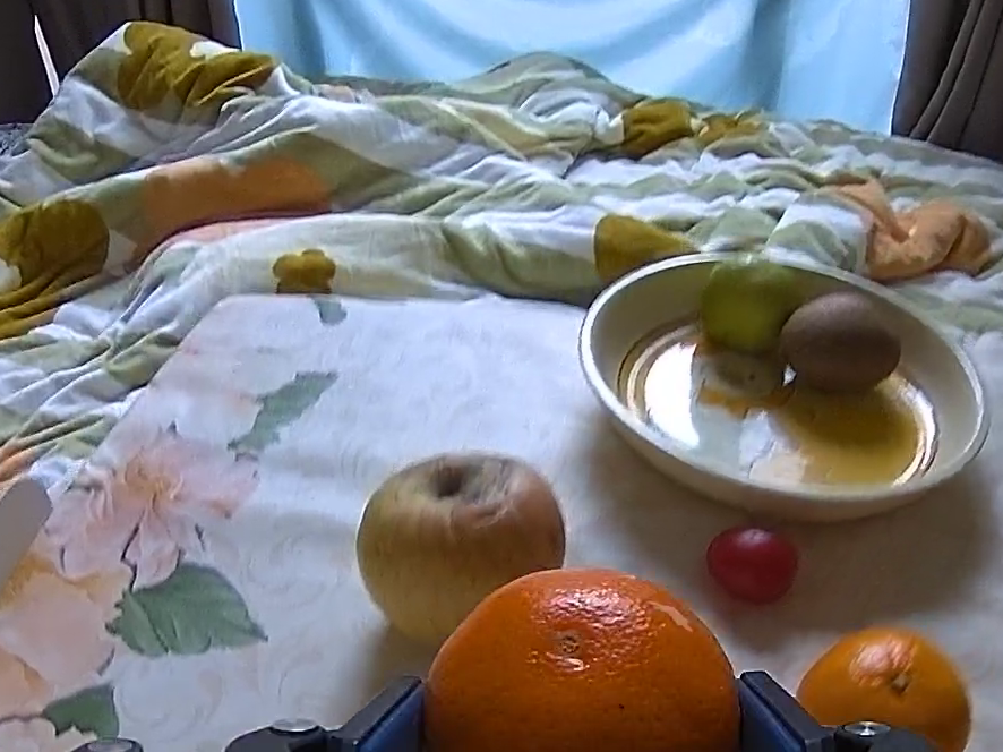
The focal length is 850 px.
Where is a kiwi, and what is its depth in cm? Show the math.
Pixel: (838, 341)
Opposite edges: (813, 300), (864, 390)
Apparent size = √((864 - 813)² + (390 - 300)²) = 103 px
True size ≈ 5.0 cm
Distance from the camera = focal length · true size / apparent size = 850 · 5.0 / 103 = 41.3 cm
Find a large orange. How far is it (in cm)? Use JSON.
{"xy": [580, 703], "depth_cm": 11.8}
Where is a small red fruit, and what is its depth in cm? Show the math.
Pixel: (749, 561)
Opposite edges: (707, 553), (795, 575)
Apparent size = √((795 - 707)² + (575 - 553)²) = 91 px
True size ≈ 3.4 cm
Distance from the camera = focal length · true size / apparent size = 850 · 3.4 / 91 = 31.8 cm
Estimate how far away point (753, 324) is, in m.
0.405
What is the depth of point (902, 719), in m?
0.231
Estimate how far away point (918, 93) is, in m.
1.309
